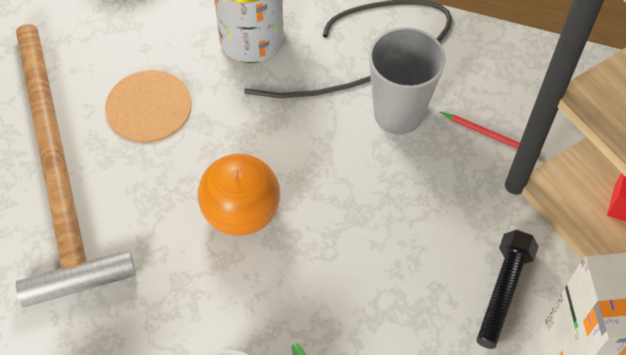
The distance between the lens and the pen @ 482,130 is ninety-seven centimetres.
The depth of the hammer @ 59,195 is ninety centimetres.
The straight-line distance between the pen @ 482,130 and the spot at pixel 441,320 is twenty-two centimetres.
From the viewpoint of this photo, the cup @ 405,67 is ninety-six centimetres away.
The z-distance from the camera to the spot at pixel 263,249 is ninety centimetres.
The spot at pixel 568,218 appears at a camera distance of ninety-one centimetres.
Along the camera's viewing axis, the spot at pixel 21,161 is ninety-five centimetres out.
